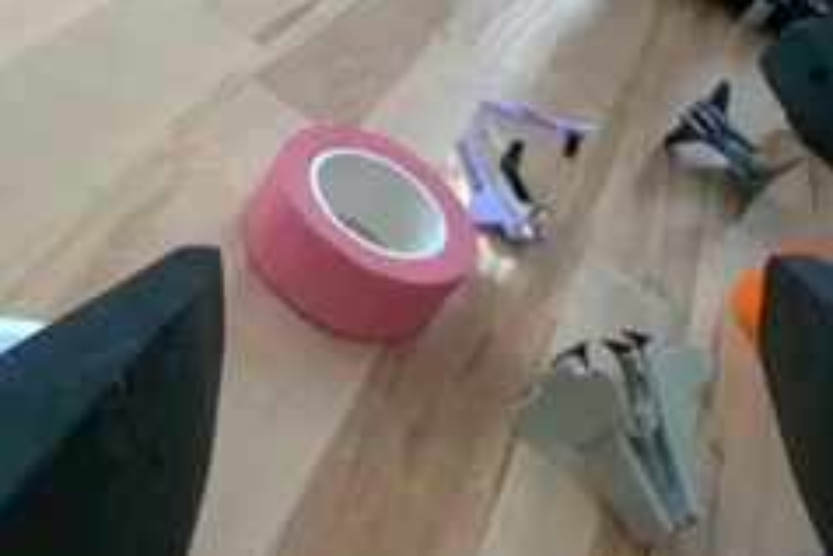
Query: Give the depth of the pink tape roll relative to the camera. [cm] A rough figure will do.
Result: 33 centimeters
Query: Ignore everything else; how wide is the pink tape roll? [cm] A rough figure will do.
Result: 6 centimeters
